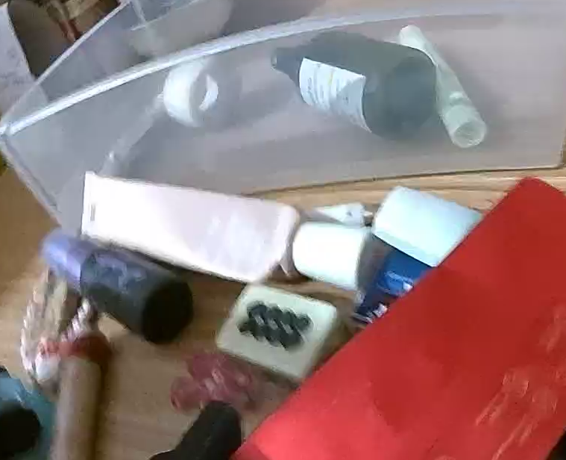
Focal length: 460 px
Question: What's the depth to pixel 53,326?
Answer: 18.2 cm.

Question: From where this photo was taken, how far away is pixel 247,125?
Answer: 17.7 cm.

Question: How far is it from pixel 81,287 over to pixel 53,326?
Answer: 3.0 cm.

Question: Camera distance of pixel 321,151?
Answer: 18.2 cm.

Question: Depth of pixel 97,86 from the viewer?
Answer: 16.8 cm.

Question: What is the Euclidean distance between pixel 97,86 and pixel 247,125?
Answer: 6.4 cm.

